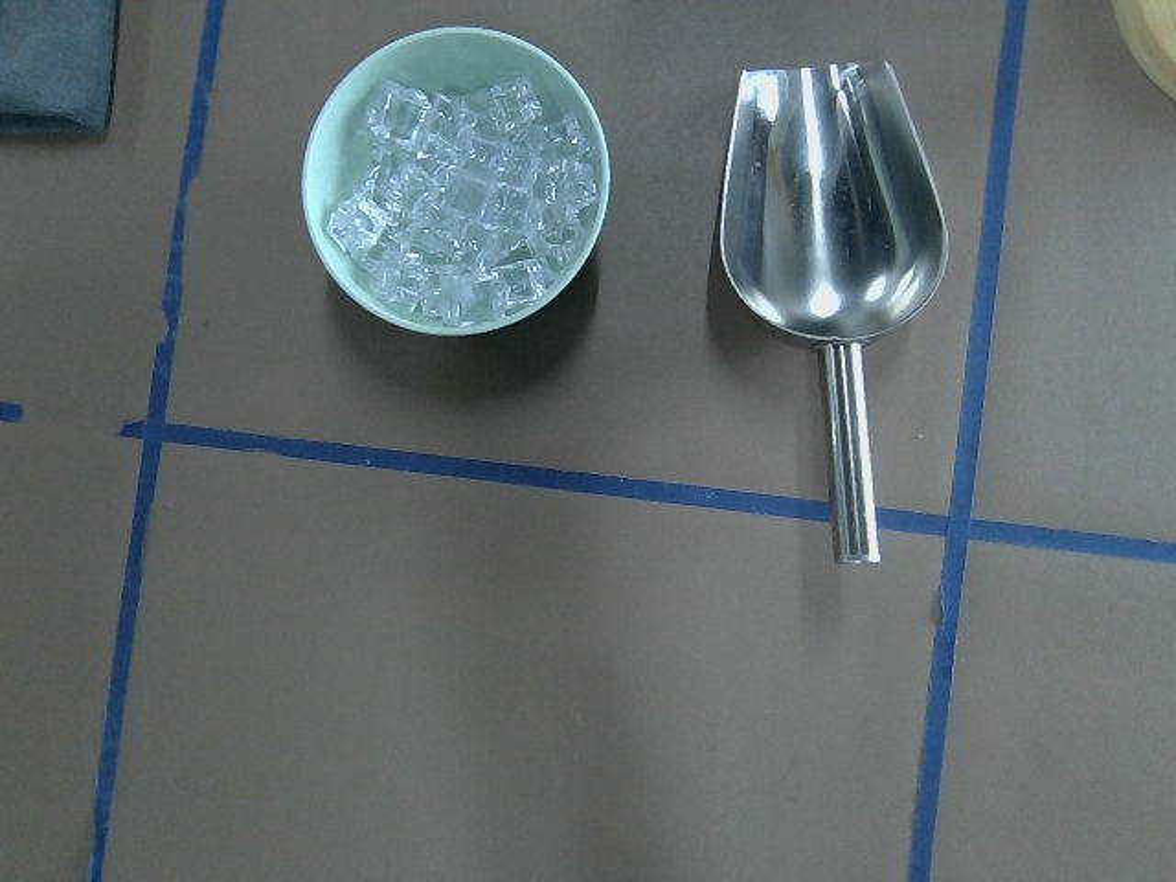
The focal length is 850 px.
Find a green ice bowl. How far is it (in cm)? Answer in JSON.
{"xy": [456, 175], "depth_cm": 39.0}
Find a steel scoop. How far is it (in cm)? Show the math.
Pixel: (836, 204)
Edges: (819, 66), (857, 563)
Apparent size = √((857 − 819)² + (563 − 66)²) = 498 px
Physical size ≈ 23.3 cm
Distance from the camera = focal length × physical size ÷ apparent size = 850 × 23.3 ÷ 498 = 39.8 cm
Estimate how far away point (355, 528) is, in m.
0.424
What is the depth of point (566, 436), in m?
0.418
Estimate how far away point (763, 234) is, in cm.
38.3
